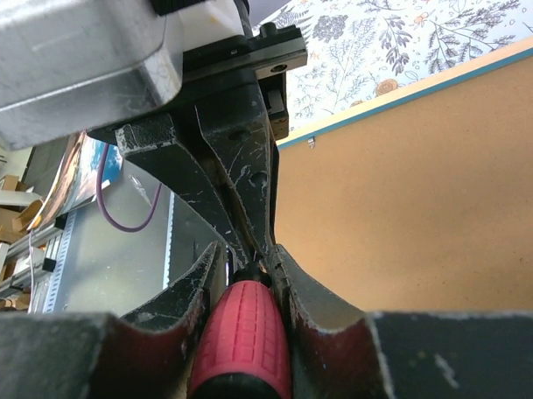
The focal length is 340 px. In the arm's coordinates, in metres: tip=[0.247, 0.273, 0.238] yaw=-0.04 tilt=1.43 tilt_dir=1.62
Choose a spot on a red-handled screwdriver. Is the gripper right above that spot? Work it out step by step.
Red-handled screwdriver: pixel (240, 375)
Spot straight below the gripper: (384, 328)
Offset right in the image ≈ 0.030 m, after correcting for the viewing angle (in raw pixels, the point is left of the landing spot)
Offset up in the image ≈ -0.053 m
Image right, in the arm's axes = (cos(yaw), sin(yaw)) = (cos(-0.04), sin(-0.04)) = (0.999, -0.040)
Image up, in the arm's axes = (-sin(yaw), cos(yaw)) = (0.040, 0.999)
Move = offset right × image right + offset up × image up = 0.030 × (0.999, -0.040) + (-0.053) × (0.040, 0.999) = (0.028, -0.054) m
New position = tip + move = (0.247, 0.273) + (0.028, -0.054) = (0.275, 0.219) m
Length of the move = √(0.028² + (-0.054)²) = 0.061 m
Lined up (within 0.02 m)? 0.061 ≥ 0.02, so no
